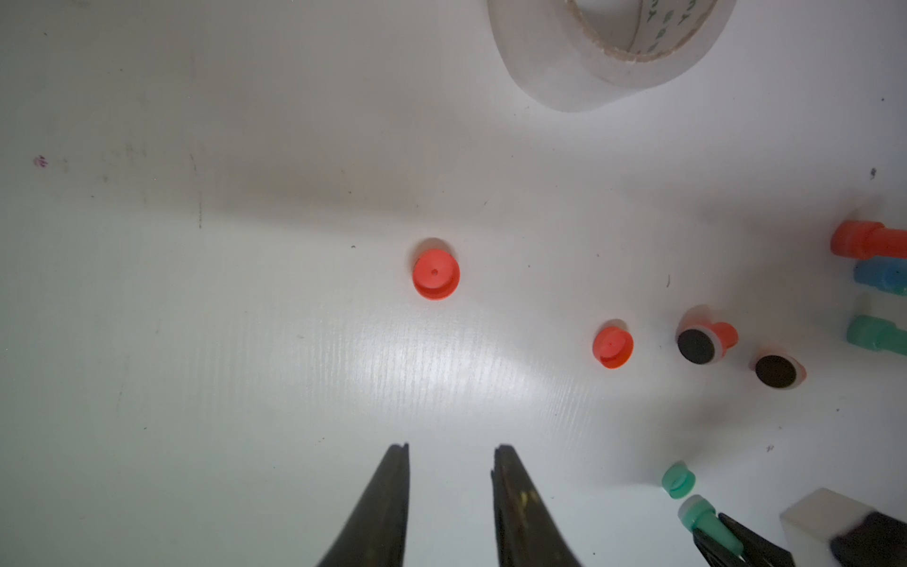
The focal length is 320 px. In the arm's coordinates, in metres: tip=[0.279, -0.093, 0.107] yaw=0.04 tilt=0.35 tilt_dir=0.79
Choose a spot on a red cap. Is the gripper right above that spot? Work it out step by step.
Red cap: pixel (436, 270)
Going straight down, the gripper lands at: (410, 336)
Error right in the picture ≈ 0.016 m
Error up in the picture ≈ 0.037 m
Picture right, in the arm's axes = (cos(yaw), sin(yaw)) = (cos(0.04), sin(0.04)) = (0.999, 0.040)
Picture up, in the arm's axes = (-sin(yaw), cos(yaw)) = (-0.040, 0.999)
Move = error right · picture right + error up · picture up = 0.016 · (0.999, 0.040) + 0.037 · (-0.040, 0.999) = (0.015, 0.038) m
Target = tip + move = (0.279, -0.093) + (0.015, 0.038) = (0.294, -0.055) m
Distance to move = √(0.015² + 0.038²) = 0.041 m
Lined up (within 0.02 m)? 0.041 ≥ 0.02, so no
